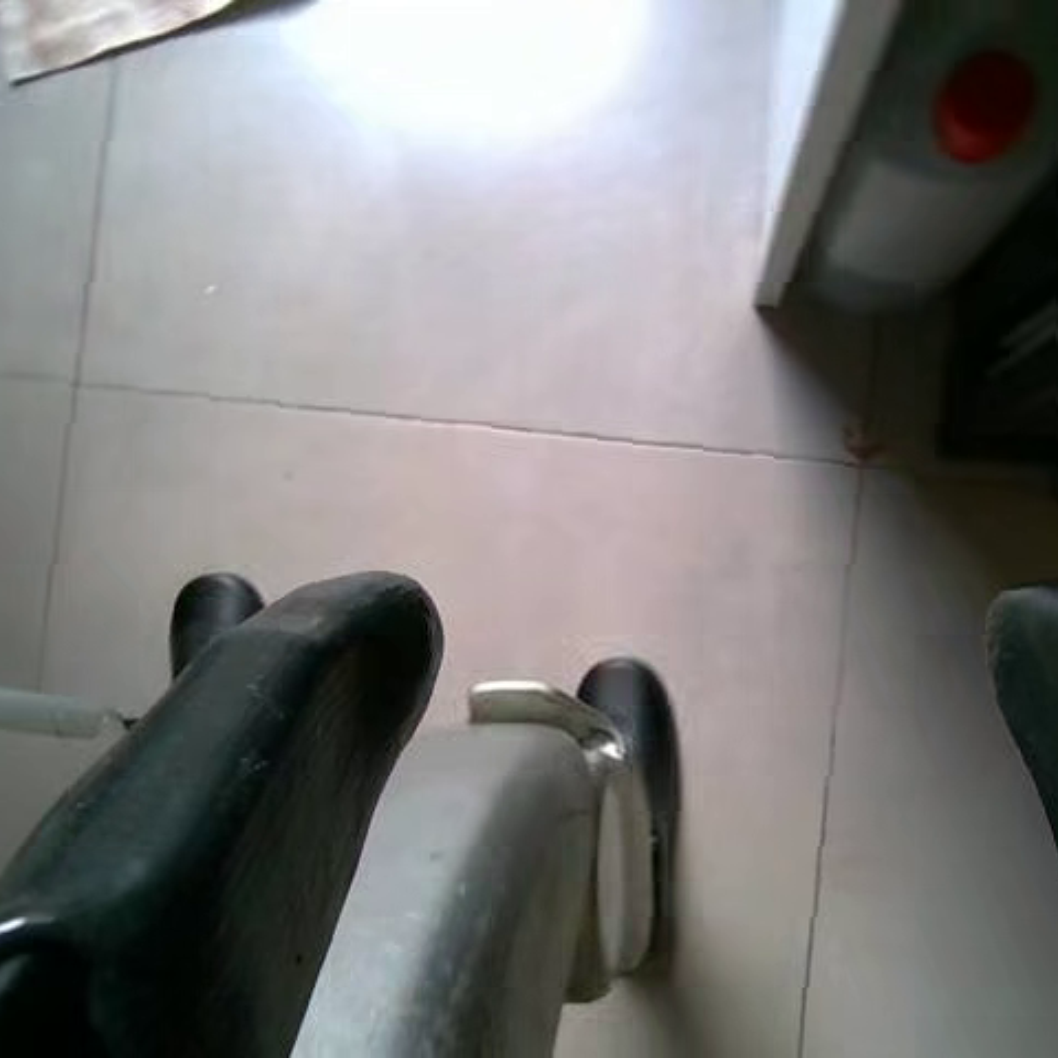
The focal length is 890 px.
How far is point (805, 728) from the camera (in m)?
0.613
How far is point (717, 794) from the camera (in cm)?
61.8
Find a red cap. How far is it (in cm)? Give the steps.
Position in the image: (951, 133)
Edge pixels: (984, 51), (984, 162)
Size in pixels = 162 - 51 = 111 px
Actual size: about 4.4 cm
Distance from the camera = focal length * actual size / size in pixels = 890 * 4.4 / 111 = 35.3 cm
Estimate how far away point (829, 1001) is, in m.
0.603
